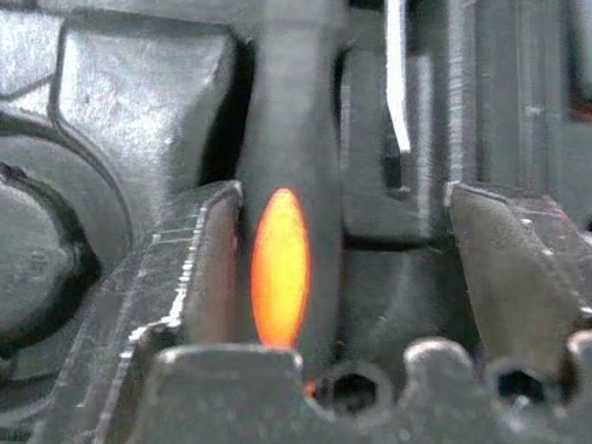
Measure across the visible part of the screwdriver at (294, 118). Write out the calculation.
Physical span ~ 1.8 cm
Edges: (247, 117), (334, 119)
Apparent span = sqrt((334 - 247)**2 + (119 - 117)**2) = 87 px
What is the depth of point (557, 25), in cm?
12.3
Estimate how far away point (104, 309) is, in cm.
6.0
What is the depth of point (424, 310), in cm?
10.1
